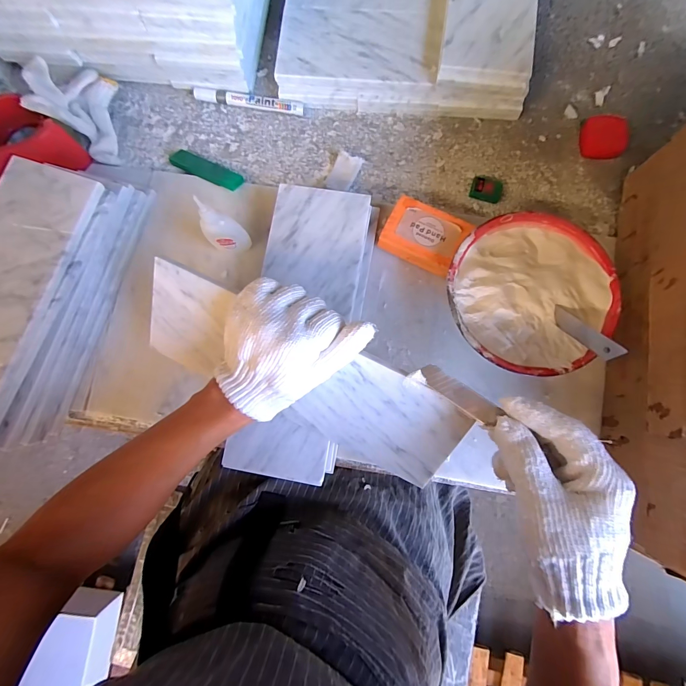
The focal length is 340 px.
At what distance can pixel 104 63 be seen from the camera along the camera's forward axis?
424 mm

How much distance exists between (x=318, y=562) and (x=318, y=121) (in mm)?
524

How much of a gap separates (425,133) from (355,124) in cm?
9.3

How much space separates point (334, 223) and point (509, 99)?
0.908ft

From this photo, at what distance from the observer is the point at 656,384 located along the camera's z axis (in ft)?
0.981

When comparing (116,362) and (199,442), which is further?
(116,362)

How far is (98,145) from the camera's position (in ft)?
1.434

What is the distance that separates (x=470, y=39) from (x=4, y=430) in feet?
2.179

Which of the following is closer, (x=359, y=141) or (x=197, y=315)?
(x=197, y=315)

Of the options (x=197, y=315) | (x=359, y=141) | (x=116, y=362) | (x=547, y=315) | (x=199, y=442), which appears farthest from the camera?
(x=359, y=141)

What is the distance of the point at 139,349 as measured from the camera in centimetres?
39.3

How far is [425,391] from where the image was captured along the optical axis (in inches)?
10.81

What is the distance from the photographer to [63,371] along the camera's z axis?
1.236 feet

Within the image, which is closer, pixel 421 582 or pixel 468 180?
pixel 421 582

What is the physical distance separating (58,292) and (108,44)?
1.002ft

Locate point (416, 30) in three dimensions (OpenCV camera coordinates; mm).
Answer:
(92, -390, 424)

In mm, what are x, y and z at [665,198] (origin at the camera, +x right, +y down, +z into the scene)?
(322, -144, 339)

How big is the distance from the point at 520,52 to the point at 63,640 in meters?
1.485

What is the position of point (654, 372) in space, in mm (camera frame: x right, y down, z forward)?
(278, 26, 302)

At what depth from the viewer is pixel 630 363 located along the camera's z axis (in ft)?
1.126

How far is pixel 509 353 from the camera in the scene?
340 mm

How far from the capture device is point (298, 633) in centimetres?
28.2

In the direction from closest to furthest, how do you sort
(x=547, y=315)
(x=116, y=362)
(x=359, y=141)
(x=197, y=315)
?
(x=197, y=315), (x=547, y=315), (x=116, y=362), (x=359, y=141)
